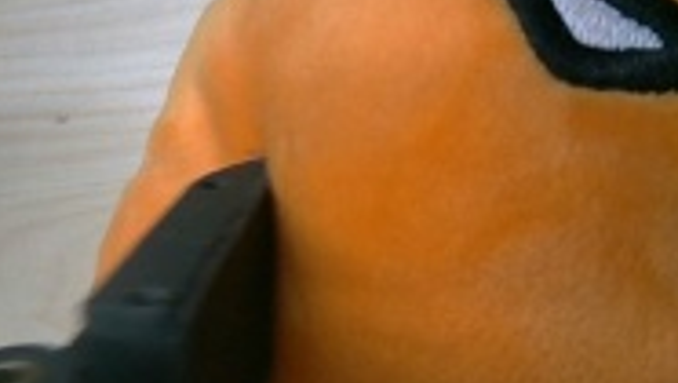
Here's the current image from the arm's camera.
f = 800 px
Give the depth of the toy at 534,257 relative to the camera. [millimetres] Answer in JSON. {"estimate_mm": 67}
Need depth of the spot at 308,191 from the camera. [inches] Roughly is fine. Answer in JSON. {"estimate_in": 3}
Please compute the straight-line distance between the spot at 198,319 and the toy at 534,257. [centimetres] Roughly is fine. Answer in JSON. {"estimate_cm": 3}
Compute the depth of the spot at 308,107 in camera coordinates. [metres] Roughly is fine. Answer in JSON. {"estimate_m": 0.08}
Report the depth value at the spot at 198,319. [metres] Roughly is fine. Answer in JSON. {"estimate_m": 0.07}
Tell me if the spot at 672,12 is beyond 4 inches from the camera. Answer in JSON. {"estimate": false}
